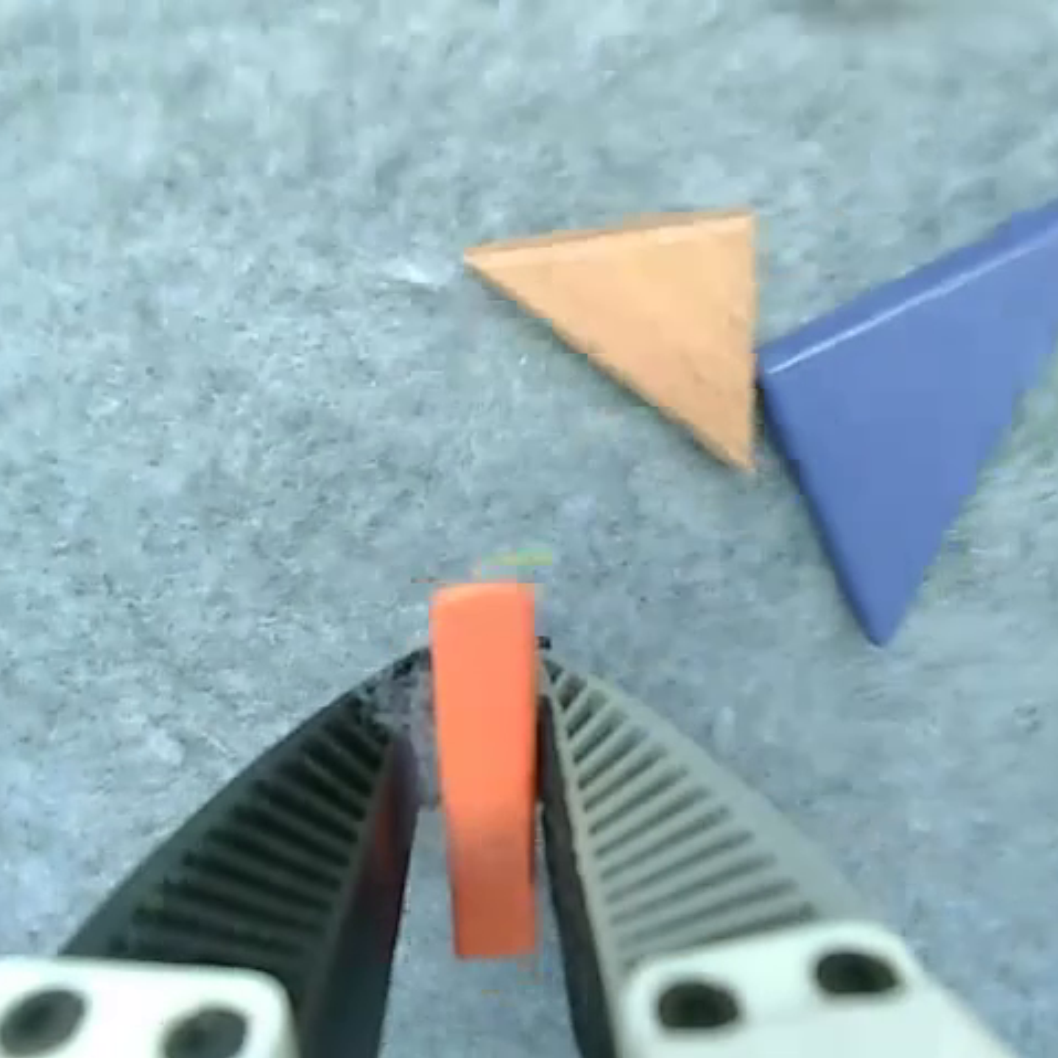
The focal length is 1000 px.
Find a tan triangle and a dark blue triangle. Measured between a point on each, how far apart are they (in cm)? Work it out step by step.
Tan triangle: at (652, 297), depth ≈ 11.9 cm
Dark blue triangle: at (893, 396), depth ≈ 12.5 cm
Offset in the image plane ≈ 3.3 cm
Depth offset = 12.5 - 11.9 = 0.6 cm
Total distance = sqrt(offset in the image plane^2 + depth offset^2) = sqrt(3.3^2 + 0.6^2) = 3.4 cm
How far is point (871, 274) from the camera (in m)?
0.13
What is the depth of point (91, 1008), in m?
0.07
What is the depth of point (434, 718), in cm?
11.9
